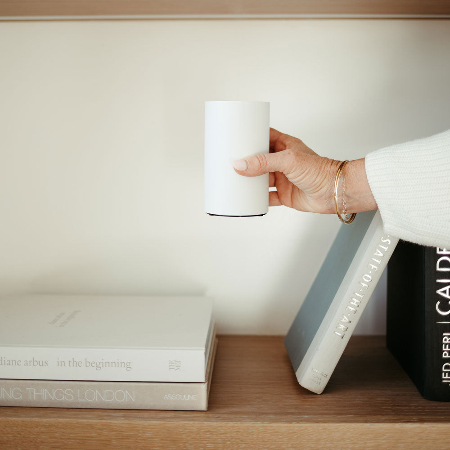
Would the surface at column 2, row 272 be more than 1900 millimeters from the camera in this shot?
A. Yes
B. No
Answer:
B
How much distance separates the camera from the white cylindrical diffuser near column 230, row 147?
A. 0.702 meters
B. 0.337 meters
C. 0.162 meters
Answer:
A
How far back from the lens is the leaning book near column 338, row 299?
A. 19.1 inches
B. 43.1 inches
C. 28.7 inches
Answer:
C
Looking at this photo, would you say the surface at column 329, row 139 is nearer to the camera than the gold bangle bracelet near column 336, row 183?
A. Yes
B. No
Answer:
B
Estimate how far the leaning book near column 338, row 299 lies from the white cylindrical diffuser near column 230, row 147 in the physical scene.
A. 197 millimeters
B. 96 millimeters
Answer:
A
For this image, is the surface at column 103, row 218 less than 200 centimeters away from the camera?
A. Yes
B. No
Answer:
A
